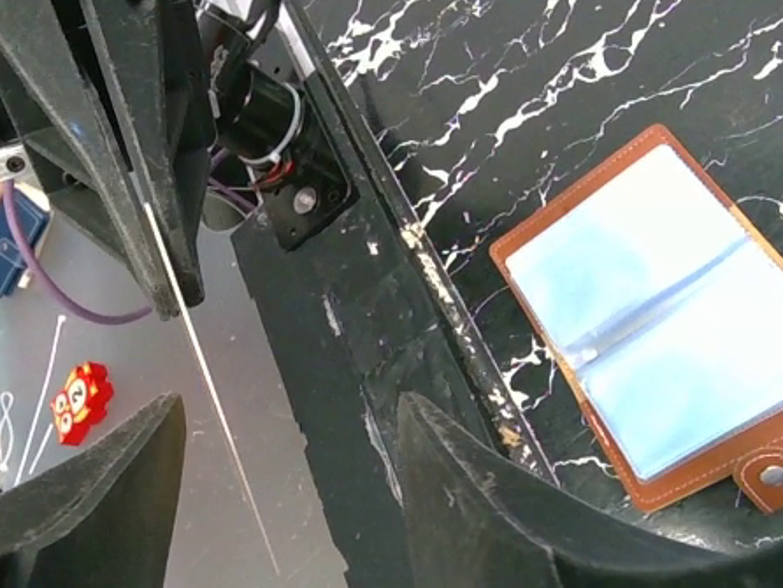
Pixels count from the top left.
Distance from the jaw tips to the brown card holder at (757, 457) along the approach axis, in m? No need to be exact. Along the tool axis, the brown card holder at (757, 457) sits beyond the tool tip by 0.05 meters.
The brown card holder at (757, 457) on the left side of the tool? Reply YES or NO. NO.
